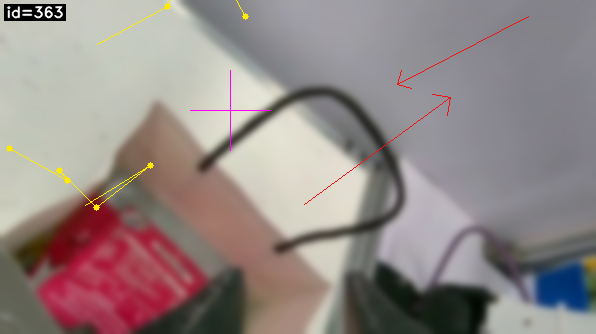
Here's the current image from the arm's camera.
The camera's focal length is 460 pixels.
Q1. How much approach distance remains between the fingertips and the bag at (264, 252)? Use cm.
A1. 6.5 cm

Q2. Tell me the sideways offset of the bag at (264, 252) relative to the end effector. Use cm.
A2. Left: 1.9 cm

